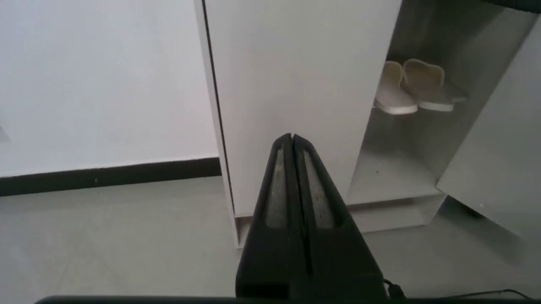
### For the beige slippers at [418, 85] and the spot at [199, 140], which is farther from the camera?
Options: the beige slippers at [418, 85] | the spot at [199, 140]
the spot at [199, 140]

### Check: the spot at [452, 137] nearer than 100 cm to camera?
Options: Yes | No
Yes

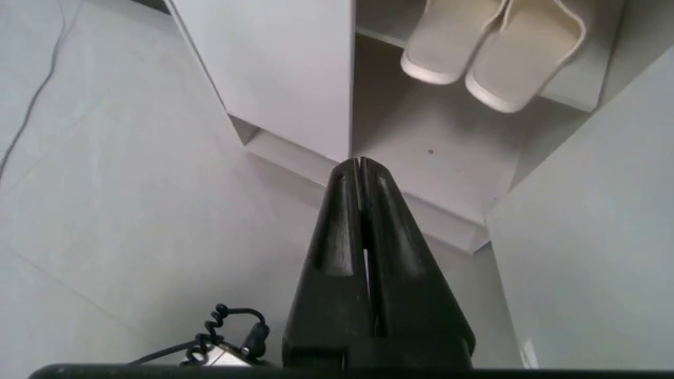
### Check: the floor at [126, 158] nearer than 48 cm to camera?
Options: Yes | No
No

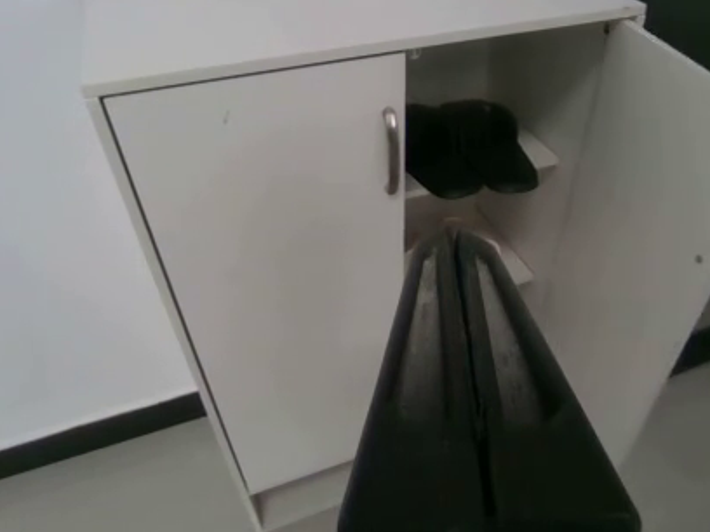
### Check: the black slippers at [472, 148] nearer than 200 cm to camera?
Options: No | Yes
Yes

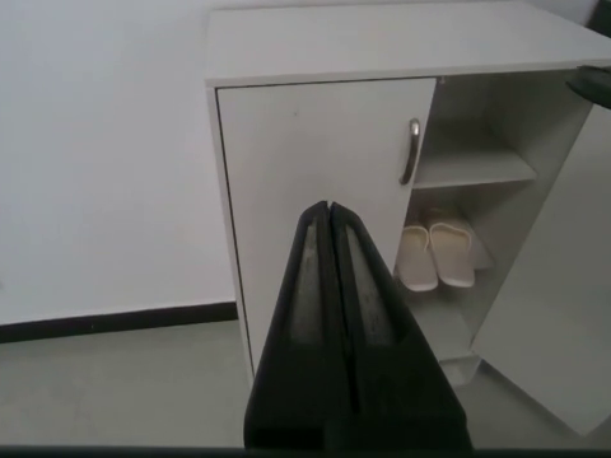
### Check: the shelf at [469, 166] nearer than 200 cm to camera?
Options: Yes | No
Yes

